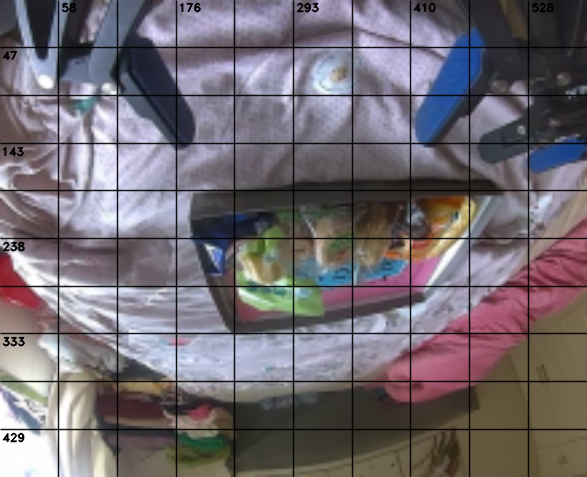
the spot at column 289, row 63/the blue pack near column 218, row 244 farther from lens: the blue pack near column 218, row 244
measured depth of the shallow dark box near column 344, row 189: 0.199 m
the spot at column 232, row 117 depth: 0.162 m
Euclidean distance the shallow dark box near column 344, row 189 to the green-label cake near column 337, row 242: 0.043 m
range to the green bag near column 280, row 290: 0.225 m
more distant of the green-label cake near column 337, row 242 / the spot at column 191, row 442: the spot at column 191, row 442
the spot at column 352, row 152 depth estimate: 0.193 m
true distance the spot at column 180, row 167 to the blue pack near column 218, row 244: 0.063 m
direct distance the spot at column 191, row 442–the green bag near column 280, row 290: 1.786 m
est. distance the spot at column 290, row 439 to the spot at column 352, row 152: 2.124 m
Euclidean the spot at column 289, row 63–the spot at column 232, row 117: 0.052 m
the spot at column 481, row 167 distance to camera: 0.208 m
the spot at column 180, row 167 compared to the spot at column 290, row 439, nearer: the spot at column 180, row 167
